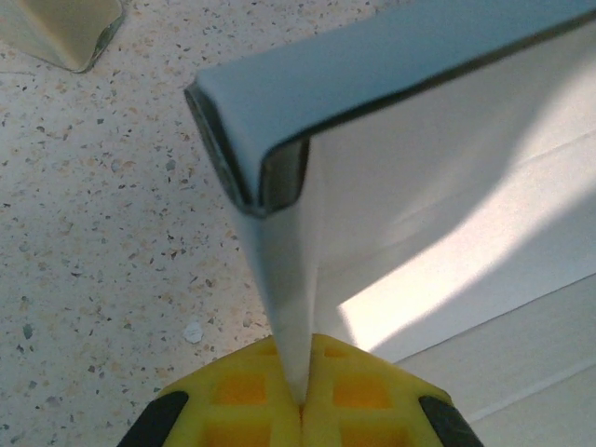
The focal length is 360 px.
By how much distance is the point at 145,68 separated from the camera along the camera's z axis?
16.8 centimetres

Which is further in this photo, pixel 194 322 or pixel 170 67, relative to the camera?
pixel 170 67

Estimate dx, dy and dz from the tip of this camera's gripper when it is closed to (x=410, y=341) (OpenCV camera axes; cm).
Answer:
(4.5, 1.5, 5.7)

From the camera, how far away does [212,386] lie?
2.59 inches

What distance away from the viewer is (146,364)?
0.138 metres

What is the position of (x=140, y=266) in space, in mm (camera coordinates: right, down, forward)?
(-64, 18, 147)

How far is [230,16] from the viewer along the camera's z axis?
0.177 metres

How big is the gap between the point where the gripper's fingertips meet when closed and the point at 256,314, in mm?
55

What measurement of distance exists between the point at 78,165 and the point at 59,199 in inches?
0.66

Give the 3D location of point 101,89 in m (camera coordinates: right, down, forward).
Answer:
(-0.090, -0.061, 0.164)

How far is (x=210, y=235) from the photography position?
151 mm

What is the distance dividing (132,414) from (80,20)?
15.9cm

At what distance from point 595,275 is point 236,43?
0.196 metres

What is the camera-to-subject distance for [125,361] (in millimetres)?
138

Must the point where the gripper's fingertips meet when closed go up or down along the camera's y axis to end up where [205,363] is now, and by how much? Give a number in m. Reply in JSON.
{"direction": "down", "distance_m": 0.020}

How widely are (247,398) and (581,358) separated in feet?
0.508

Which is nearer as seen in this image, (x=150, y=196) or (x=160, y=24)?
(x=150, y=196)

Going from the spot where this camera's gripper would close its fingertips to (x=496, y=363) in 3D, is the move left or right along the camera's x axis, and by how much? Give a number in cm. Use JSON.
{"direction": "right", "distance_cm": 8.2}

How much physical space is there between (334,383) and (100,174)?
0.137 meters

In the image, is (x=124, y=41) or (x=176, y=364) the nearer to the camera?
(x=176, y=364)

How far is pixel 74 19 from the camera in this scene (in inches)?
5.75

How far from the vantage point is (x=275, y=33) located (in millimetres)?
176

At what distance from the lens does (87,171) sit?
155 millimetres

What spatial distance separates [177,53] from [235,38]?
1.12 inches

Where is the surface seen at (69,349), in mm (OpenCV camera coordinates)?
(-88, 49, 138)

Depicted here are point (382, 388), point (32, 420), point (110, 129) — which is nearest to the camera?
point (382, 388)

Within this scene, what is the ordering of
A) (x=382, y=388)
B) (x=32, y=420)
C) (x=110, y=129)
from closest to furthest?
(x=382, y=388) → (x=32, y=420) → (x=110, y=129)
